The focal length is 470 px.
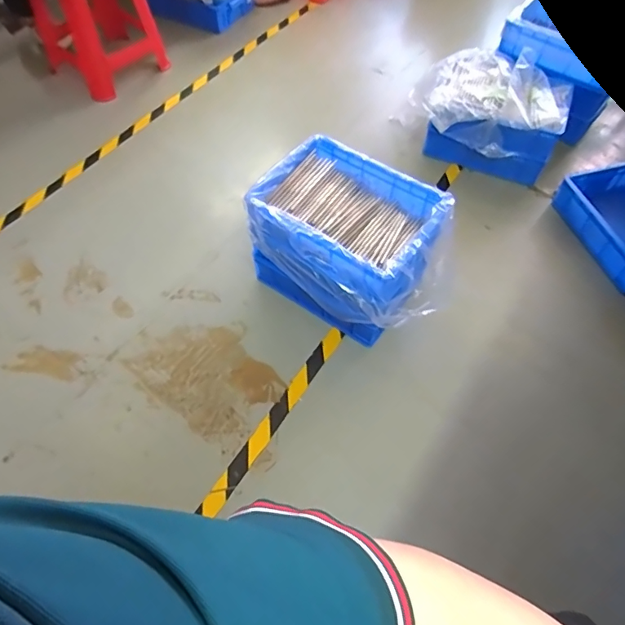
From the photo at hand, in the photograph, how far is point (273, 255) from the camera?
1163mm

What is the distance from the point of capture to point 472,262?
133.2 cm

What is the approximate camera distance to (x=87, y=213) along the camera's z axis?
58.76 inches

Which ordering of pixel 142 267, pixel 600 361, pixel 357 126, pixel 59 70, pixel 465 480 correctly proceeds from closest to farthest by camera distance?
pixel 465 480
pixel 600 361
pixel 142 267
pixel 357 126
pixel 59 70

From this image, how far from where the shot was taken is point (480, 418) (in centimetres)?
113.3

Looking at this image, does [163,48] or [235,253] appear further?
[163,48]

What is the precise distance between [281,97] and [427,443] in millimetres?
1341

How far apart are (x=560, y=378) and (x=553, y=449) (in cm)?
19.4

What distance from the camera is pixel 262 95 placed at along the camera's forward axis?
177.7cm

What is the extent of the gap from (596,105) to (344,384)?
1.16 m

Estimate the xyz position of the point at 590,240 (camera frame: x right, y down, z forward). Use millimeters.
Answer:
(803, -209, 1363)

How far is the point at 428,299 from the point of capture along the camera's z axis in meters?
1.13

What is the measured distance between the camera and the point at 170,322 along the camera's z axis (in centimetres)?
130.4

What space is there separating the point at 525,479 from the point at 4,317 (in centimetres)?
138.2

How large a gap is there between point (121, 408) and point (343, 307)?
0.59 metres

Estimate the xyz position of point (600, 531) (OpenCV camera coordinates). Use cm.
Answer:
(63.2, 48.1, 103.5)

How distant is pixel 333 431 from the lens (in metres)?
1.16

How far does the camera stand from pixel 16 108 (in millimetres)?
1915

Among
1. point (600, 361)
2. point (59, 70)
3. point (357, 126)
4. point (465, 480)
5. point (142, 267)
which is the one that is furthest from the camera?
point (59, 70)

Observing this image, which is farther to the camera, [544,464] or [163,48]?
[163,48]

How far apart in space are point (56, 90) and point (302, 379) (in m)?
1.66

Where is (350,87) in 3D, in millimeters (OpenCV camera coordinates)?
(142, -839, 1759)

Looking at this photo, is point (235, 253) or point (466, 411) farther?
point (235, 253)
